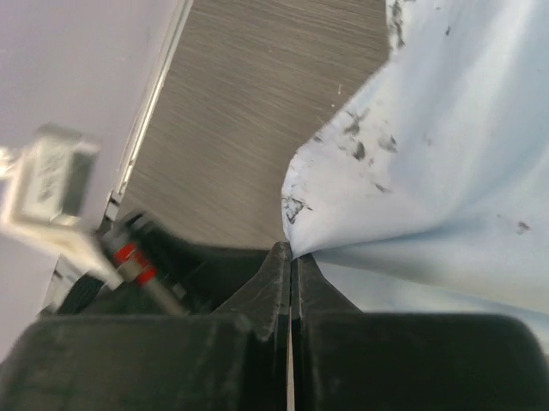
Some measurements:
From the lens, the spot at pixel x=218, y=201 is about 0.454 meters away.
Measured point to point, the spot at pixel x=315, y=268 and the spot at pixel x=199, y=200 are 0.371 meters apart.
The Euclidean distance from the spot at pixel x=519, y=42 to the spot at pixel x=218, y=201 measures 0.357 meters.
The spot at pixel x=519, y=42 appears at a camera distance of 0.143 meters.
The distance from the camera to the spot at pixel x=226, y=393 is 0.032 meters.
The Euclidean distance from the spot at pixel x=208, y=240 to the spot at pixel x=56, y=67 measures 0.288 meters.
The z-distance from the camera to the spot at pixel x=315, y=268 is 0.114 meters.
